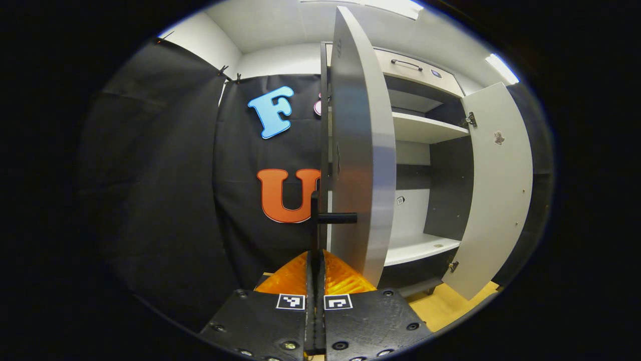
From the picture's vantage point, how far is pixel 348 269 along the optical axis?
10.2cm

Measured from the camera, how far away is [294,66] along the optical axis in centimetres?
76.1

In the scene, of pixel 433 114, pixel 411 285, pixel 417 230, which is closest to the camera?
pixel 411 285

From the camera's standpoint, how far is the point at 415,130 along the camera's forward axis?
39.7 centimetres

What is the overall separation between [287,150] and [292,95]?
0.357 metres

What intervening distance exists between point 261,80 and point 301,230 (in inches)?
38.35

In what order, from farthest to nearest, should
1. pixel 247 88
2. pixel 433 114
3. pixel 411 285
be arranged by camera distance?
pixel 247 88 → pixel 433 114 → pixel 411 285

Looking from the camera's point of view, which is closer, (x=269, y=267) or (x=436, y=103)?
(x=436, y=103)

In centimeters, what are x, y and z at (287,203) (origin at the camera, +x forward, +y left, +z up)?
(74.6, 15.0, -11.1)

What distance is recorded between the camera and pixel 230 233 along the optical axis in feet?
2.348

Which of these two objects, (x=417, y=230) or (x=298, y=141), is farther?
(x=298, y=141)

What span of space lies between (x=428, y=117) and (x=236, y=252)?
1209mm

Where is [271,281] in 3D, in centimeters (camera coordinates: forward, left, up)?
(8.4, 3.1, -7.4)

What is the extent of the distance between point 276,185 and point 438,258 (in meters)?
0.795

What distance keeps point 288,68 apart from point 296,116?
0.443 m

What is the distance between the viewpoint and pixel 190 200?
0.505 m

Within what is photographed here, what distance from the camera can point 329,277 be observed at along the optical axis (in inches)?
3.64

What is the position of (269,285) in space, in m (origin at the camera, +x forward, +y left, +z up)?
(0.080, 0.032, -0.074)

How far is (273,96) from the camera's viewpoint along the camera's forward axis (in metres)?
0.726

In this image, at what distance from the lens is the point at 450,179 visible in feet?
1.451

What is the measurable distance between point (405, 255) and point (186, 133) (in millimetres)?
922

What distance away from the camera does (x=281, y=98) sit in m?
0.732
